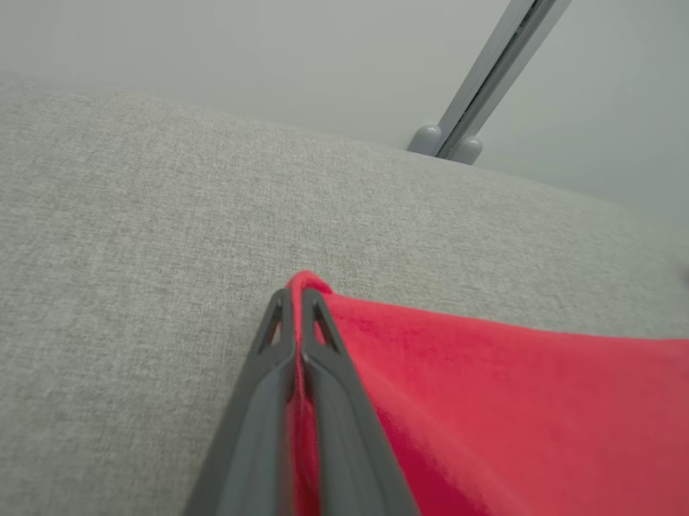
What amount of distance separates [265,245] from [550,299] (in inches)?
5.61

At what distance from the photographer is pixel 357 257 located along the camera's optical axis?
158mm

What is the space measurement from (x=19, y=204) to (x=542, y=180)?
73.6 centimetres

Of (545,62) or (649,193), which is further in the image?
(649,193)

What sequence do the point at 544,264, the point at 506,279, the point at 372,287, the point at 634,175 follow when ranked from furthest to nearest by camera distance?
the point at 634,175, the point at 544,264, the point at 506,279, the point at 372,287

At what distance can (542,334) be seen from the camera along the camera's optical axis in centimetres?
15.7

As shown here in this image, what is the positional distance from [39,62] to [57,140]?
1.515 ft

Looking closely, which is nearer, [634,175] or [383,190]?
[383,190]

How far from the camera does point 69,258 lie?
0.112 metres

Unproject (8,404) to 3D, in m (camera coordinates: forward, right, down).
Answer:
(0.080, -0.089, 0.039)

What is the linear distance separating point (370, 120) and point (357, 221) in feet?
1.409

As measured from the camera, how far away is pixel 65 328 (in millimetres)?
97

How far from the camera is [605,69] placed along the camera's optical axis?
0.520 metres

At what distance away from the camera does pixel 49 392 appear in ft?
0.278

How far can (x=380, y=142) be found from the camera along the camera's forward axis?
0.588m

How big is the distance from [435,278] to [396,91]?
0.443m

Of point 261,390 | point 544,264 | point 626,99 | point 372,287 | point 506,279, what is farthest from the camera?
point 626,99

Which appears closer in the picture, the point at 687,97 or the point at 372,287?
the point at 372,287

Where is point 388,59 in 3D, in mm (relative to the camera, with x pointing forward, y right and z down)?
(492, 60, -271)

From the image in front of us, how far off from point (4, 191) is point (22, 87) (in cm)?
9.4

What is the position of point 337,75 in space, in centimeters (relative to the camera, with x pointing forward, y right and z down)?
(50.0, -1.0, -25.7)

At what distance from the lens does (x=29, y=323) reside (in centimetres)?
9.4

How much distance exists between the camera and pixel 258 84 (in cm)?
49.8
